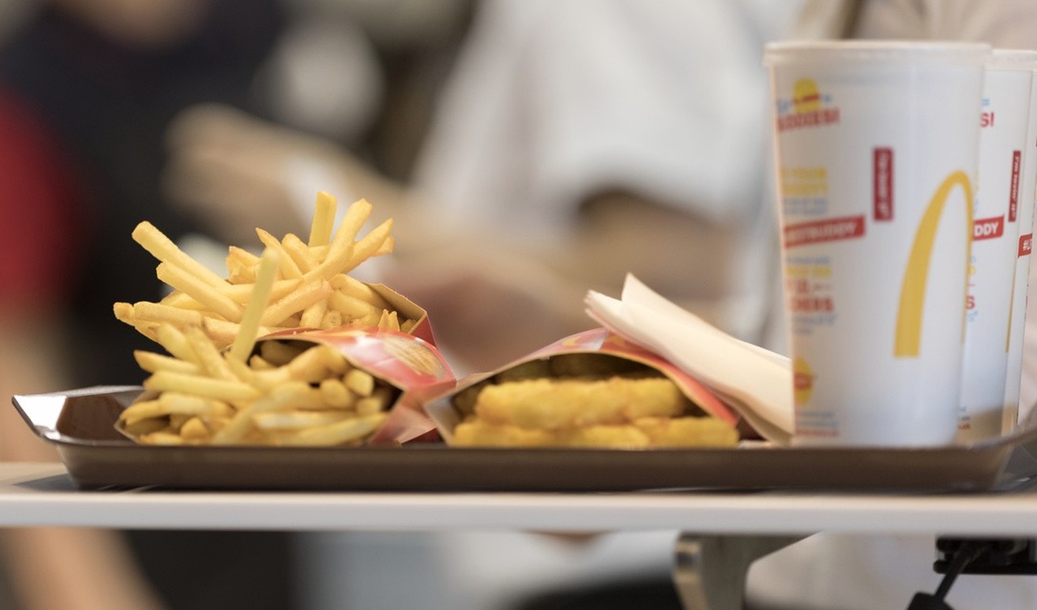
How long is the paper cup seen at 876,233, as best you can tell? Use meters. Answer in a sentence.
Based on the photo, the length of the paper cup seen at 876,233 is estimated at 0.156 meters.
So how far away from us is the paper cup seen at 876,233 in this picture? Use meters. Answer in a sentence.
From the viewpoint of this photo, the paper cup seen at 876,233 is 0.733 meters away.
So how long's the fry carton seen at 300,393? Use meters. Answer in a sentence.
End to end, the fry carton seen at 300,393 spans about 0.139 meters.
